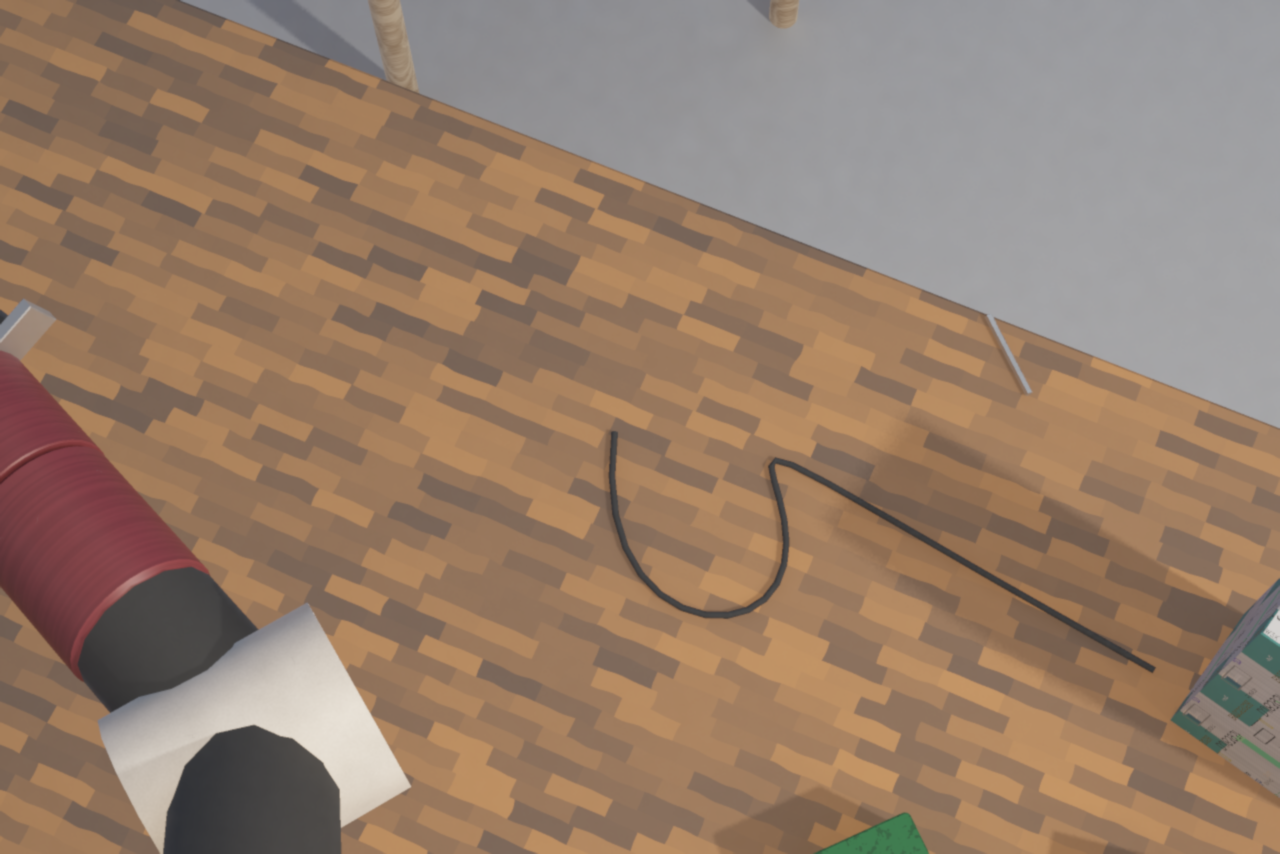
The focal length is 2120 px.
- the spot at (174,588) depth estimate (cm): 78.1
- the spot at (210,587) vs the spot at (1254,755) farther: spot at (1254,755)
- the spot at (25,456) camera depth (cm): 80.9
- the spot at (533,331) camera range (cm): 113.3
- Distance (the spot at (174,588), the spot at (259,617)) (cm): 30.1
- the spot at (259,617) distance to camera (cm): 107.9
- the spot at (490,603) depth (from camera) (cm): 108.0
